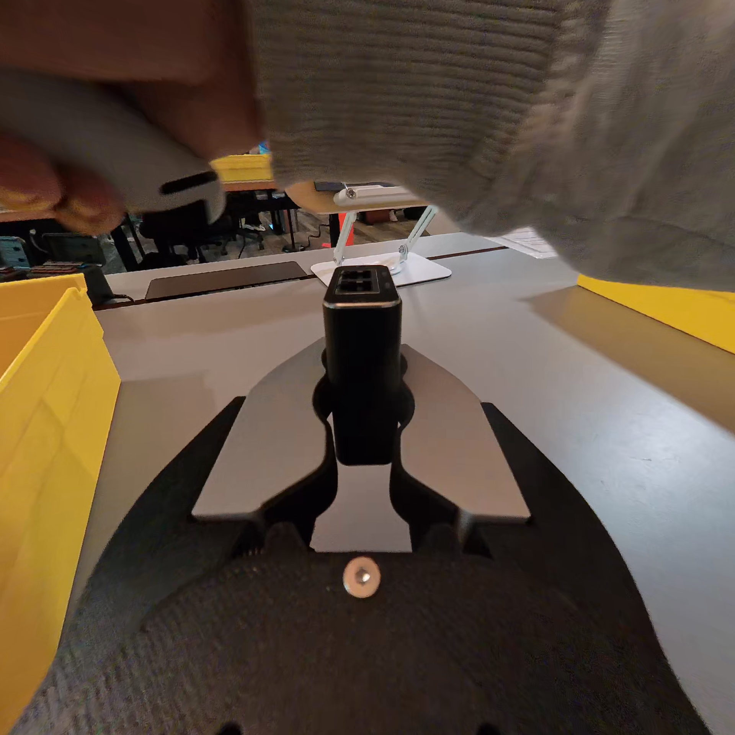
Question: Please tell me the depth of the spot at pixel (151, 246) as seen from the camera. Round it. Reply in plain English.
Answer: Maybe 294 centimeters.

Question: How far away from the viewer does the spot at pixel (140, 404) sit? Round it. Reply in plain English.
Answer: The depth is 28 centimeters.

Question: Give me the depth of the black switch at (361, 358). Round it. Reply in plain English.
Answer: I'd estimate 9 centimeters.

